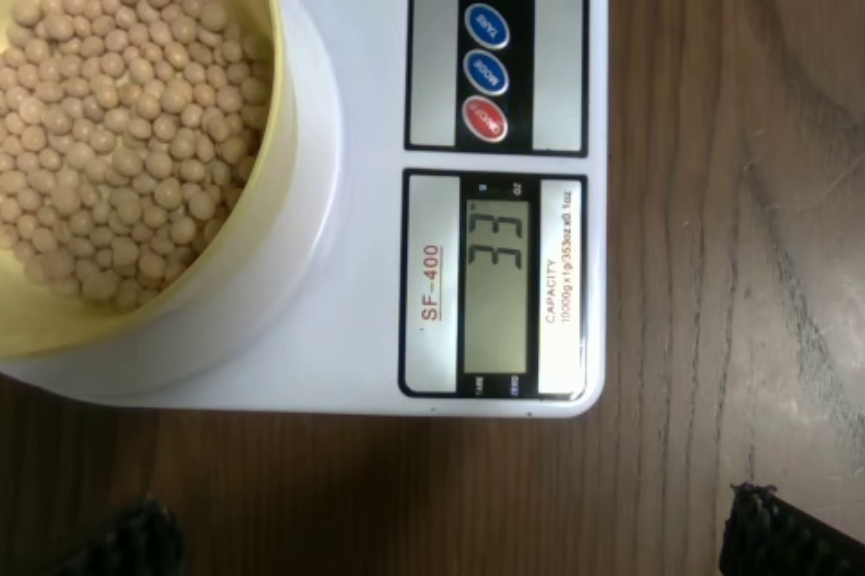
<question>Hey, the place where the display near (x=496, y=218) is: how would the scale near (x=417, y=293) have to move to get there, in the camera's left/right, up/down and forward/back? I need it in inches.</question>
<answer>0.9 inches to the right; 0.9 inches up; 0.1 inches forward</answer>
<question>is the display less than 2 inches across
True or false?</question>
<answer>true</answer>
